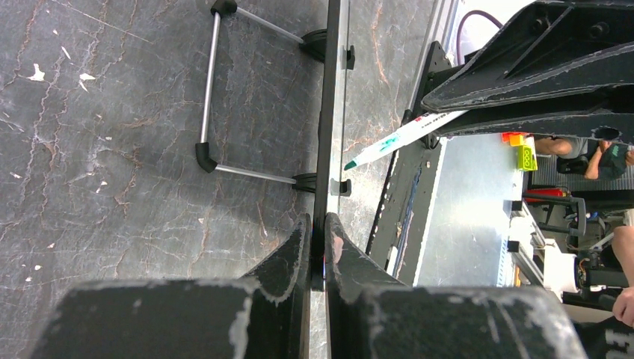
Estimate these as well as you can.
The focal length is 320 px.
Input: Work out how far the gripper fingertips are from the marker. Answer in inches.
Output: Approximately 3 in
